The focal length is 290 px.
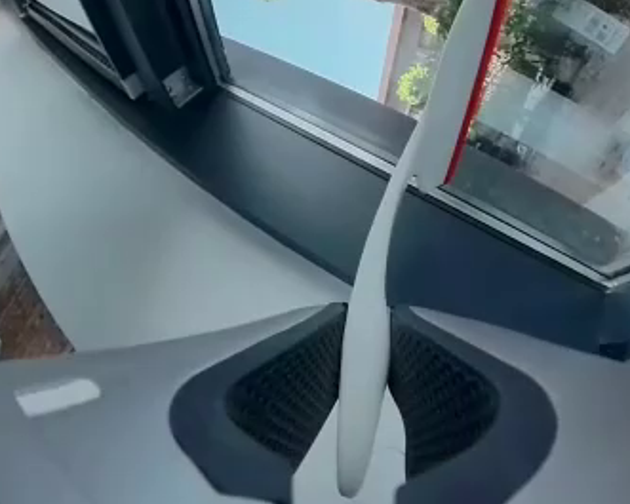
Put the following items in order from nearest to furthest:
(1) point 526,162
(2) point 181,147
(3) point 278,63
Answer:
(1) point 526,162, (3) point 278,63, (2) point 181,147

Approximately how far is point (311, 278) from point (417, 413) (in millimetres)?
242

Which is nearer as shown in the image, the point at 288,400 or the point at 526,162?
the point at 288,400

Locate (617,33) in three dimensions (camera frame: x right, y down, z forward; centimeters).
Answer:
(18.5, -12.5, 8.1)

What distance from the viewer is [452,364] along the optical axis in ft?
0.26

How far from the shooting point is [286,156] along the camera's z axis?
0.34 metres

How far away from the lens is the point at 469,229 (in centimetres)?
30.0

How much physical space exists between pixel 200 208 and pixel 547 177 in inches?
15.90

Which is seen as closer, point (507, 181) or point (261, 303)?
point (507, 181)

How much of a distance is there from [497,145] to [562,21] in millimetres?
130

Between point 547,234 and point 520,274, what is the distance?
58mm

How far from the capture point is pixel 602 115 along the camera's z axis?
0.13m

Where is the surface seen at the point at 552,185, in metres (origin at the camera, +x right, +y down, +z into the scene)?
(0.231, -0.054, 0.218)

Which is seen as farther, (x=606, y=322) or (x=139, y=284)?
(x=139, y=284)

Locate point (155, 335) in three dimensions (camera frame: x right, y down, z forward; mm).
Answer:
(-182, 100, 328)

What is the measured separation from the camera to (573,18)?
0.308ft

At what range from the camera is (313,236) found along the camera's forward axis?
31.7cm

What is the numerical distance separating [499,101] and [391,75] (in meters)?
0.11

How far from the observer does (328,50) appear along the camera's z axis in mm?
244

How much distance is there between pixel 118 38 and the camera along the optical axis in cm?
26.9

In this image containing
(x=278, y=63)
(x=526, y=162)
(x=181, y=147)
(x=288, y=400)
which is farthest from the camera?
(x=181, y=147)

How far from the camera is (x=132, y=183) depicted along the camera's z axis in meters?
0.39

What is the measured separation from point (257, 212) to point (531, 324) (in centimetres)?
33.2
